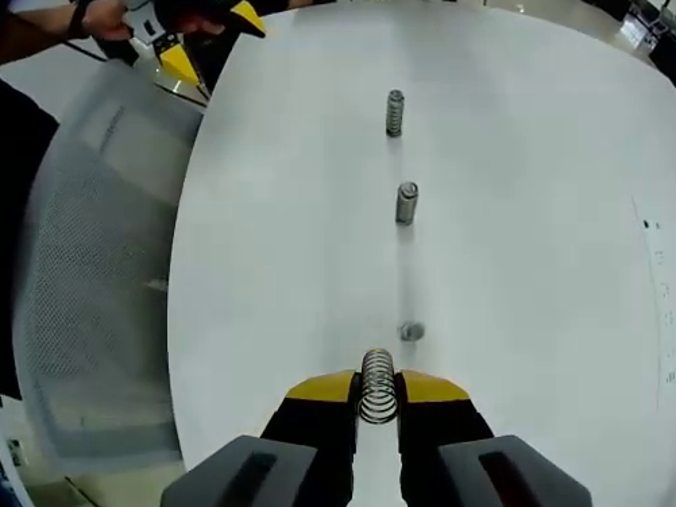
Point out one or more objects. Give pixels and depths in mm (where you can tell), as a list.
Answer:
- spring (375,386)
- bare pin (412,332): 171 mm

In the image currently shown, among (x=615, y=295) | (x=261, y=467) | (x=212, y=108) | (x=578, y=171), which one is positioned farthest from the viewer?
(x=212, y=108)

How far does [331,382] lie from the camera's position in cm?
10.0

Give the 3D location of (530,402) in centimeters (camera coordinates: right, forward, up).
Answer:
(16.9, 18.8, -13.8)

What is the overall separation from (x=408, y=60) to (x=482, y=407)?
41.6 cm

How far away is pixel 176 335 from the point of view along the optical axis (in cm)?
25.4

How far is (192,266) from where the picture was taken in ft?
0.888

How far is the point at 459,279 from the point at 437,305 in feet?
0.098

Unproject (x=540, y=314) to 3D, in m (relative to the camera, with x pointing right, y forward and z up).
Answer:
(0.183, 0.209, -0.058)

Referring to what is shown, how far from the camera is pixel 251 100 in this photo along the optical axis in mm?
326

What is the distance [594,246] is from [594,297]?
0.057m

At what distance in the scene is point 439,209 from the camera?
25.0 centimetres

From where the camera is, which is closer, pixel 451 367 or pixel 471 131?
pixel 451 367

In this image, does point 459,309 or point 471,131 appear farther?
point 471,131

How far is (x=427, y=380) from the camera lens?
0.311 ft

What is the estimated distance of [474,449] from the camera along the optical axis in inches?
2.03

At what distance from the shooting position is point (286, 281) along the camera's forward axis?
0.252 meters

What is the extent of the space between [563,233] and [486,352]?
149 millimetres
